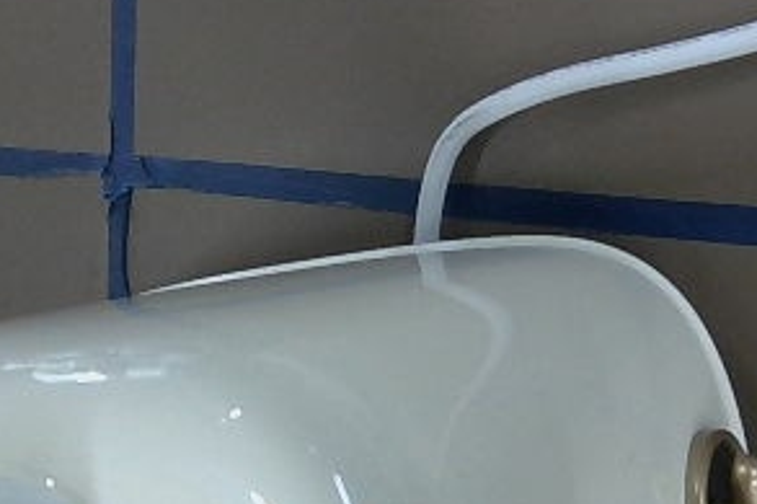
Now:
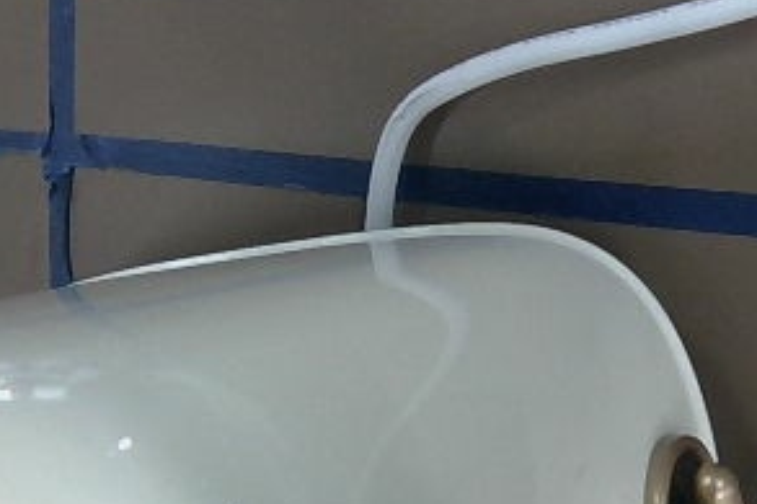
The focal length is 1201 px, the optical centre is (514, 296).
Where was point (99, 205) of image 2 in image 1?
[157, 223]
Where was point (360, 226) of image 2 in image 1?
[409, 239]
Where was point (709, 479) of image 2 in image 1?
[744, 468]
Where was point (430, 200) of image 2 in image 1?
[475, 215]
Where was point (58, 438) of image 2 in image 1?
[180, 412]
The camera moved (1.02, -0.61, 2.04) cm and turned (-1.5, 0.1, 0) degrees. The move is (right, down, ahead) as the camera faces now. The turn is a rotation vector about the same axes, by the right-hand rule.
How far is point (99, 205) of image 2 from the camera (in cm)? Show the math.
Match in image 1: (157, 223)
Lens distortion: small
With the camera's turn undone = (157, 223) rotated by (1.5, -0.1, 0) degrees = (154, 191)
Shift in x = 154 − 99 = 55 px
Pixels from centre = 154 − 514 = -360 px
Depth = (focal length × move right − pixels from centre × move ahead) ÷ shift = (1201 × 1.02 − (-360) × 2.04) ÷ 55 = (1225.02 − (-734.4)) ÷ 55 = 1959.42 ÷ 55 = 35.6 cm
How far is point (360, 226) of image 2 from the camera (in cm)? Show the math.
Match in image 1: (409, 239)
Lens distortion: small
With the camera's turn undone = (409, 239) rotated by (1.5, -0.1, 0) degrees = (407, 207)
Shift in x = 407 − 360 = 47 px
Pixels from centre = 407 − 514 = -107 px
Depth = (focal length × move right − pixels from centre × move ahead) ÷ shift = (1201 × 1.02 − (-107) × 2.04) ÷ 47 = (1225.02 − (-218.28)) ÷ 47 = 1443.3 ÷ 47 = 30.7 cm
